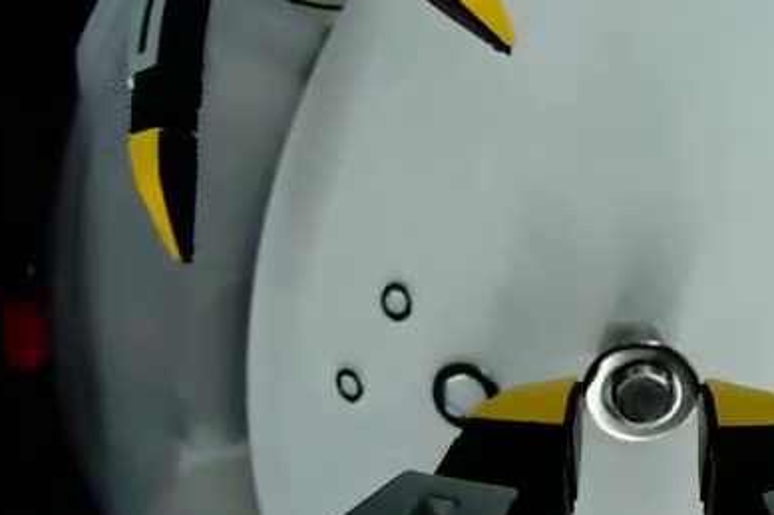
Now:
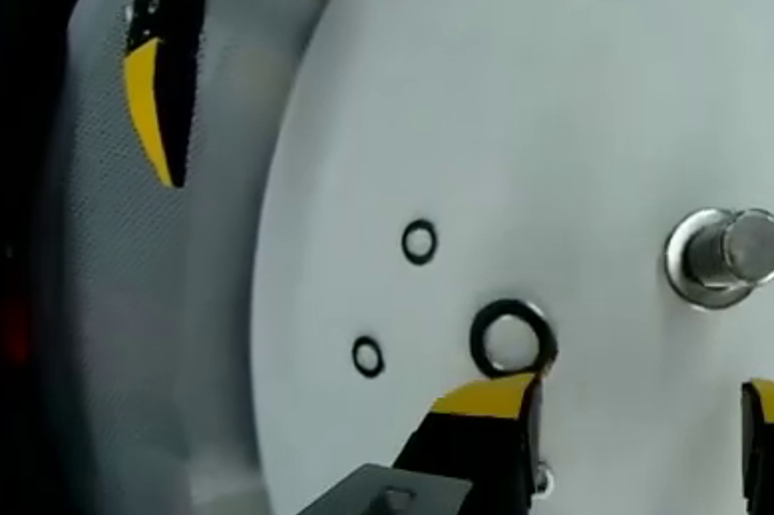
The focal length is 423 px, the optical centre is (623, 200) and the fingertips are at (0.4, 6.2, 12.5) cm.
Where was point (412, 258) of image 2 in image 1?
[390, 314]
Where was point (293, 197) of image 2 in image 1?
[291, 233]
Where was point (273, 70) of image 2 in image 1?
[273, 101]
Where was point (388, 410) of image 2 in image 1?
[366, 435]
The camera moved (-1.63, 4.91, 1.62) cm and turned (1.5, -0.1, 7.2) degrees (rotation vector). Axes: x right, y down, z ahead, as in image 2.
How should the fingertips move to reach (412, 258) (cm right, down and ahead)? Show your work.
Match in image 1: (390, 314)
Lens distortion: too large to triangulate
Depth ≈ 16.1 cm
Right of the camera ≈ -8.9 cm
Down from the camera ≈ 2.4 cm
Offset = (right, down, depth) − fingertips = (-8.9, 2.4, 16.1) − (0.4, 6.2, 12.5) = (-9.3, -3.8, 3.6) cm
Between the fingers? no
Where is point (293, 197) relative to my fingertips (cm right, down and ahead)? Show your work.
Match in image 1: (291, 233)
Lens distortion: too large to triangulate
Depth ≈ 16.7 cm
Right of the camera ≈ -16.8 cm
Down from the camera ≈ -0.1 cm
Offset = (right, down, depth) − fingertips = (-16.8, -0.1, 16.7) − (0.4, 6.2, 12.5) = (-17.2, -6.3, 4.2) cm
Between the fingers? no
